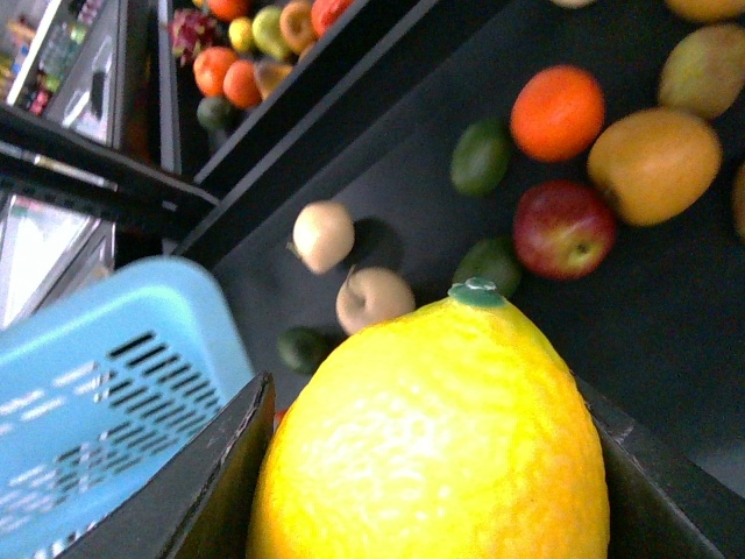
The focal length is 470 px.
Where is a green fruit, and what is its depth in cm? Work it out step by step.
Location: (480, 154)
Edges: (472, 196), (489, 118)
Size in the image = √((489 − 472)² + (196 − 118)²) = 80 px
True size ≈ 8.3 cm
Depth = focal length × true size ÷ size in the image = 470 × 8.3 ÷ 80 = 48.8 cm
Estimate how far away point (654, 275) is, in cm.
37.4
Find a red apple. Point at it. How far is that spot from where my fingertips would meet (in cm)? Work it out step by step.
Where the fingertips would meet: at (409, 389), depth ≈ 10.0 cm
Red apple: at (563, 226), depth ≈ 36.6 cm
Forward = object depth − fingertip depth = 36.6 − 10.0 = 26.6 cm
Right of the fingertips ≈ 14.3 cm
Down from the fingertips ≈ -6.9 cm
Total distance = √(forward² + right² + down²) = √(26.6² + 14.3² + (-6.9)²) = 31.0 cm
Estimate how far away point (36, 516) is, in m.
0.336
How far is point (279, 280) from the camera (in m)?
0.683
